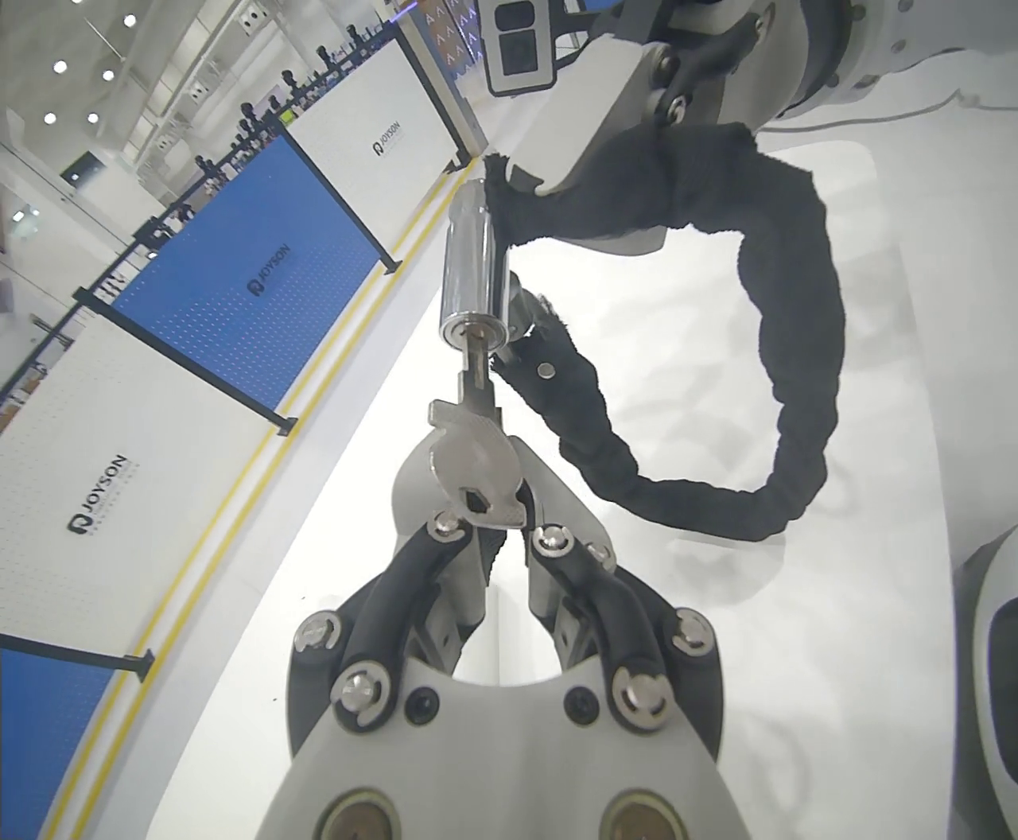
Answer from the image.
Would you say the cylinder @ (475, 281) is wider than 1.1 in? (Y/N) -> N
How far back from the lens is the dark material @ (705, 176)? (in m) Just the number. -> 0.09
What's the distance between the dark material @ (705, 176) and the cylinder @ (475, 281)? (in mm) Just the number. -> 63
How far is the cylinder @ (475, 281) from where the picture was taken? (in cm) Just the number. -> 10
